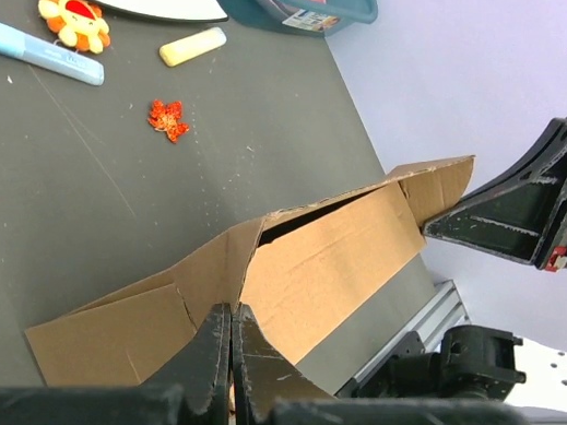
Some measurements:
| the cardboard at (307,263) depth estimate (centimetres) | 22.0 |
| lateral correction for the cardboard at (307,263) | right |
